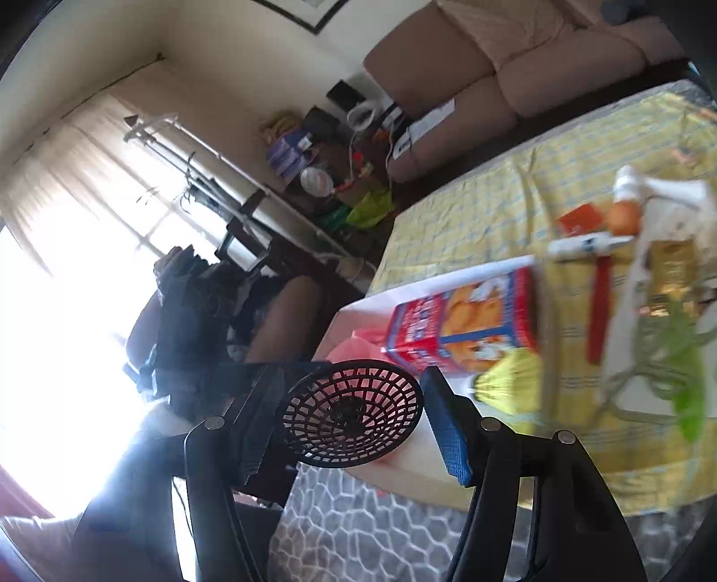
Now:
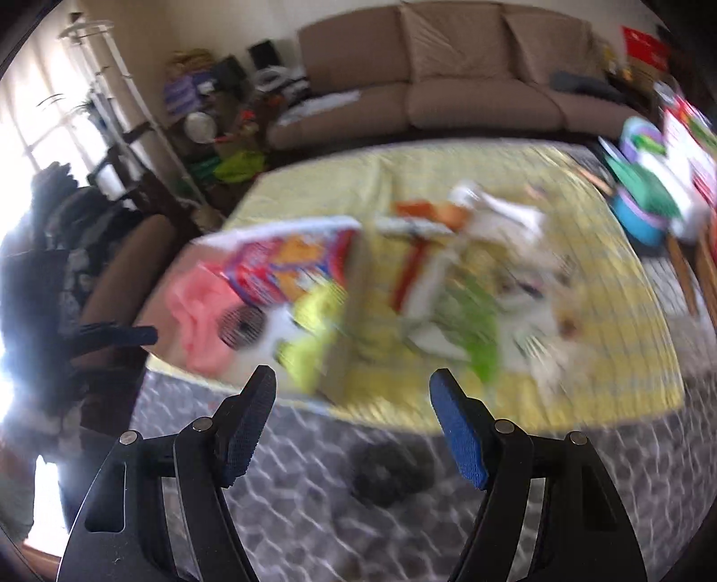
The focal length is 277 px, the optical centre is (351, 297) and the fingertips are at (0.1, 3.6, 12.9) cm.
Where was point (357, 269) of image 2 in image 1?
[546, 323]
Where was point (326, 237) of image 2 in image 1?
[500, 288]
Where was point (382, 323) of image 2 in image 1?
[579, 387]
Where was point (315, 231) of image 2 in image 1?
[484, 281]
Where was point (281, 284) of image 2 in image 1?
[456, 356]
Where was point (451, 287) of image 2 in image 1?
[648, 316]
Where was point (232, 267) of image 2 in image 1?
[392, 338]
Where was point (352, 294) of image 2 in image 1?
[546, 361]
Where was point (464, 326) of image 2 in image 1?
[670, 369]
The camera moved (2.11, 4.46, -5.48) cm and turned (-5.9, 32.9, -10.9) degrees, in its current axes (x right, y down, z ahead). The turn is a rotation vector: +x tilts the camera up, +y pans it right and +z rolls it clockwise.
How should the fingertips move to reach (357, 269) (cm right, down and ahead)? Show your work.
In image 1: (546, 323)
Lens distortion: too large to triangulate
Estimated depth ≈ 28.6 cm
Right of the camera = (x − centre x) × depth ÷ focal length = (357 − 351) × 28.6 ÷ 277 = 0.6 cm
Down from the camera = (y − centre y) × depth ÷ focal length = (269 − 297) × 28.6 ÷ 277 = -2.9 cm
From the fingertips = (right, down, depth) − fingertips = (0.6, -2.9, 28.6) − (0.1, 3.6, 12.9) = (0.5, -6.5, 15.7) cm
If I closed now, would that point be between the fingertips? no
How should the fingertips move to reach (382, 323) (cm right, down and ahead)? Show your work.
In image 1: (579, 387)
Lens distortion: too large to triangulate
Estimated depth ≈ 29.1 cm
Right of the camera = (x − centre x) × depth ÷ focal length = (382 − 351) × 29.1 ÷ 277 = 3.3 cm
Down from the camera = (y − centre y) × depth ÷ focal length = (323 − 297) × 29.1 ÷ 277 = 2.7 cm
From the fingertips = (right, down, depth) − fingertips = (3.3, 2.7, 29.1) − (0.1, 3.6, 12.9) = (3.2, -0.9, 16.2) cm
If I closed now, would that point be between the fingertips? no
